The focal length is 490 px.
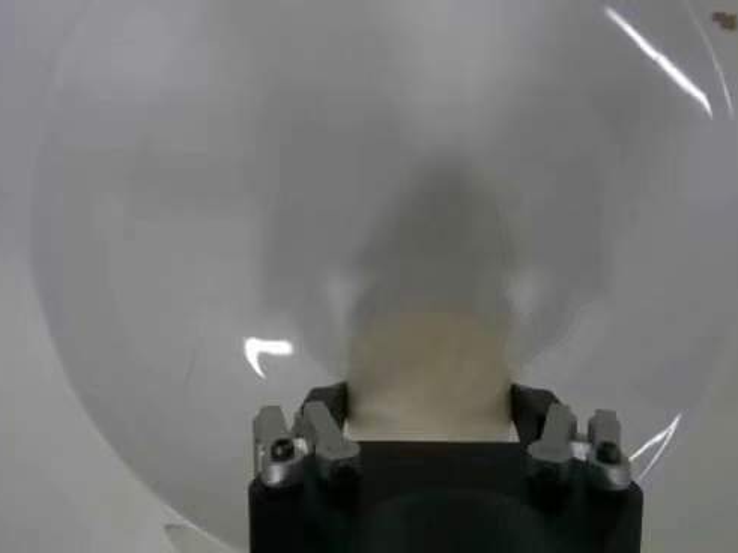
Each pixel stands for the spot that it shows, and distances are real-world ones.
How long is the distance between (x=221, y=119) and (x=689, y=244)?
23.2 centimetres

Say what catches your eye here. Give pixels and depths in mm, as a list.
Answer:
- plate [160,226]: 230 mm

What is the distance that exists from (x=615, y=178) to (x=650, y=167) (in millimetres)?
17

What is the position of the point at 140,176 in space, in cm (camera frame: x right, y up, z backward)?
(-10.1, 4.4, -22.7)

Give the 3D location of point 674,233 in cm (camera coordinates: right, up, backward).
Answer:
(15.1, 2.1, -23.1)

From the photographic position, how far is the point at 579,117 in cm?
23.0

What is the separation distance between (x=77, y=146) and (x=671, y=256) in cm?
27.7

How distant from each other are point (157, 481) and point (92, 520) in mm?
50

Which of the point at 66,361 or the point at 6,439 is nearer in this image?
the point at 66,361

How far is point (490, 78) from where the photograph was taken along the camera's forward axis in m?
0.229

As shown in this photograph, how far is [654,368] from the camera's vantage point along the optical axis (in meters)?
0.242

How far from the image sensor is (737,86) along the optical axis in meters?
0.232

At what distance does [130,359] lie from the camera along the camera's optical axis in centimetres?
22.9

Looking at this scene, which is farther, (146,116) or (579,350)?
(579,350)

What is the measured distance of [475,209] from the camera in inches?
9.31

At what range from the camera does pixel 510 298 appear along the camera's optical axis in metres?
0.240

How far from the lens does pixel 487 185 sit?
0.235 m
